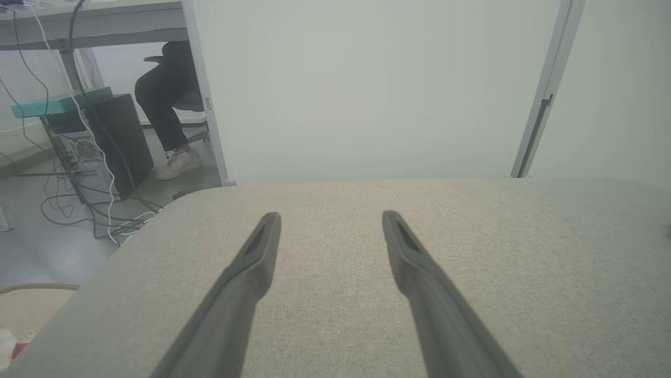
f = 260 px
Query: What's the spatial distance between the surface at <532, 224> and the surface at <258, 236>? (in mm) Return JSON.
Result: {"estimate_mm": 422}
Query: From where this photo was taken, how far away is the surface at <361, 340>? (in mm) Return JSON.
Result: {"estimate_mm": 231}
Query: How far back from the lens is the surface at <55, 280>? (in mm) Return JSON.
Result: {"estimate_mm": 873}
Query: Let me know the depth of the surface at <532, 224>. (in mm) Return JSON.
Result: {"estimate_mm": 368}
